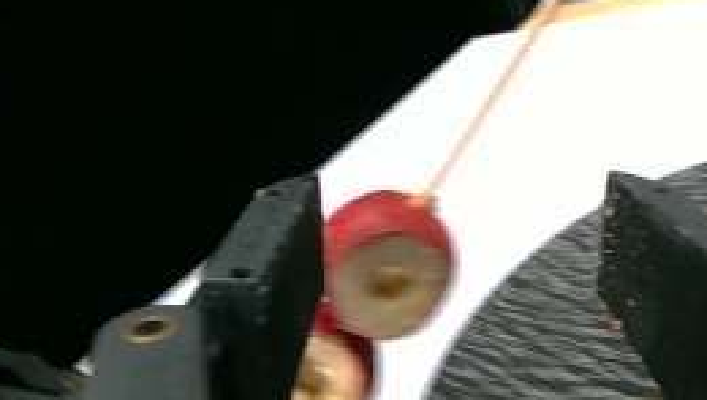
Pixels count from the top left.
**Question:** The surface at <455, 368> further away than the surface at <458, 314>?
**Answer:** No.

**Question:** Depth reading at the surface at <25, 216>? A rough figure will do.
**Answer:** 1131 mm.

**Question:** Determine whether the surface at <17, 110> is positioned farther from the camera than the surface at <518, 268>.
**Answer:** Yes.

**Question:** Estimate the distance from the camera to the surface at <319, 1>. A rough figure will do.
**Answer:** 1370 mm.

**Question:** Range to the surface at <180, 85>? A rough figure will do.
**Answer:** 1238 mm.

